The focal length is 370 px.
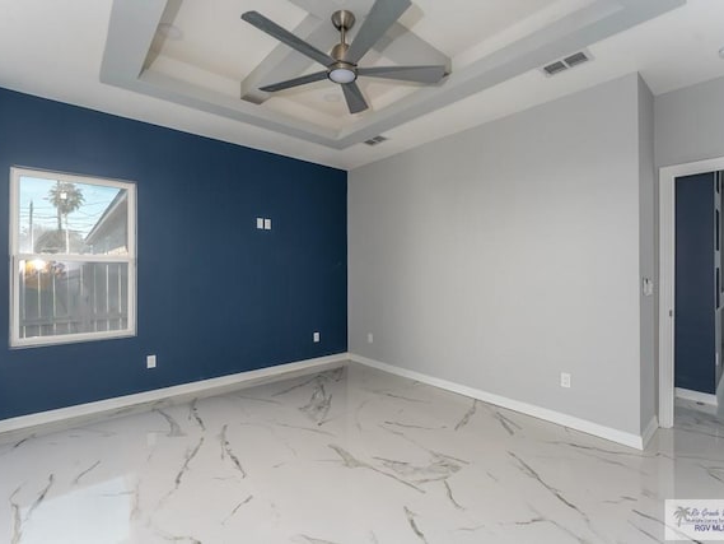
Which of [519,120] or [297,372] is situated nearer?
[519,120]

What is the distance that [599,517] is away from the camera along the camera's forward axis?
76.8 inches

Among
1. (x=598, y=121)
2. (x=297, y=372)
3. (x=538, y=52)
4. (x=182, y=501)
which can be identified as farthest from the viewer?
(x=297, y=372)

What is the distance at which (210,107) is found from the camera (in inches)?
128

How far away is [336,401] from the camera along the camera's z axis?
143 inches

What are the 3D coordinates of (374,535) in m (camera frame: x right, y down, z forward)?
(0.06, 1.28, 1.81)

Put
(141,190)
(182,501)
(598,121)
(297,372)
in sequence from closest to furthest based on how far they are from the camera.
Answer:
1. (182,501)
2. (598,121)
3. (141,190)
4. (297,372)

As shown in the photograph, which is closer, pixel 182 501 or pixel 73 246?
pixel 182 501

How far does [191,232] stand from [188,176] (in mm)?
581

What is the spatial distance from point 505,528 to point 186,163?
3.99 metres

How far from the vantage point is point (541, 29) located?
2.41 m

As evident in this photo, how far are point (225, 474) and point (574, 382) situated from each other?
2704mm

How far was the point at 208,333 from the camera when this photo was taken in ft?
13.0

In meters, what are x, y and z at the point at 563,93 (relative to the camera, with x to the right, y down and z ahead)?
(1.61, -1.43, 3.05)

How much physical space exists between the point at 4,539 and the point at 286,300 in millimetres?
3155

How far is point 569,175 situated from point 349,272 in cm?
302

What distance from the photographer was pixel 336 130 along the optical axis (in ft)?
13.5

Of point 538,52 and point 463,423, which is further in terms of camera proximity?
point 463,423

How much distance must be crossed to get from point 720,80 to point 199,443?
4650 mm

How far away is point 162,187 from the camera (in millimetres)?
3669

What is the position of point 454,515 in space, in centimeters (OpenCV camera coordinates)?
(48, 127, 197)

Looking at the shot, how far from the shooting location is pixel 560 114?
3.13 metres

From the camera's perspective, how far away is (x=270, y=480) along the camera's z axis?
2.27 m
